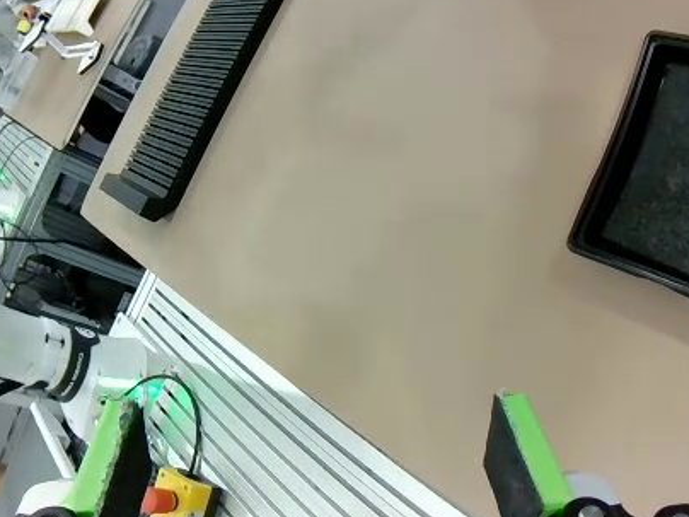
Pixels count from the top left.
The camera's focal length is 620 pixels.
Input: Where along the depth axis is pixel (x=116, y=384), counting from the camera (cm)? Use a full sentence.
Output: Along the camera's viewing axis, pixel (x=116, y=384) is 95.1cm out.
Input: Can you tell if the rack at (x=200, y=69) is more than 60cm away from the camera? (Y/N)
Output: Y.
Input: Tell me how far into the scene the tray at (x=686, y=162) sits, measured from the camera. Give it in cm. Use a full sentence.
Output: Relative to the camera, the tray at (x=686, y=162) sits at a depth of 39.4cm.
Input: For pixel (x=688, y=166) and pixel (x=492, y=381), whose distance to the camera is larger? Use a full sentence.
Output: Measured from the camera, the farther of pixel (x=688, y=166) and pixel (x=492, y=381) is pixel (x=492, y=381).
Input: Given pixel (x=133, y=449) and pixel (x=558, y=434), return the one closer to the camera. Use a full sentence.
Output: Between pixel (x=133, y=449) and pixel (x=558, y=434), the one closer to the camera is pixel (x=133, y=449).
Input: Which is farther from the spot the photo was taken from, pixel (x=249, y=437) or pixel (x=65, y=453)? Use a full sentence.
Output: Looking at pixel (x=249, y=437) and pixel (x=65, y=453), the one further back is pixel (x=65, y=453).
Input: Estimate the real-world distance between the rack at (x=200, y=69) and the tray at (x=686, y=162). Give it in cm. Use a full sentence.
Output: Taking depth into account, the rack at (x=200, y=69) and the tray at (x=686, y=162) are 71.1cm apart.
